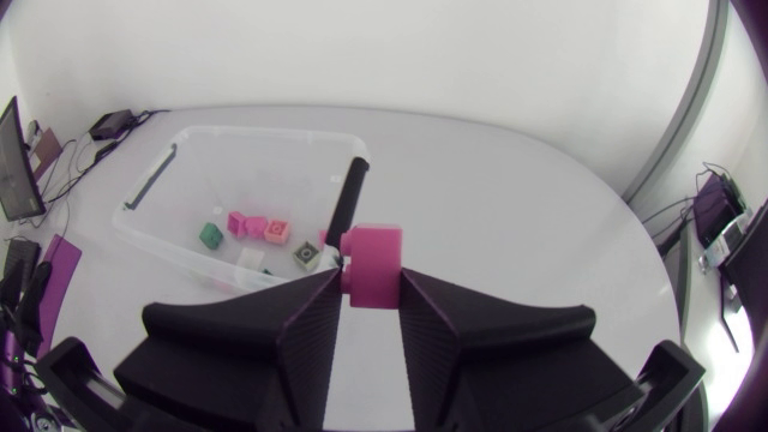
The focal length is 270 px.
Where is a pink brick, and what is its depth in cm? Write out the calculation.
Position in the image: (370, 263)
Edge pixels: (370, 307), (375, 224)
Apparent size = √((375 - 370)² + (307 - 224)²) = 83 px
Physical size ≈ 3.3 cm
Distance from the camera = focal length × physical size / apparent size = 270 × 3.3 / 83 = 10.7 cm
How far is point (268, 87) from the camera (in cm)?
65.8
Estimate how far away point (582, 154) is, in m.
0.68
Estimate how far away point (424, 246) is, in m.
0.42
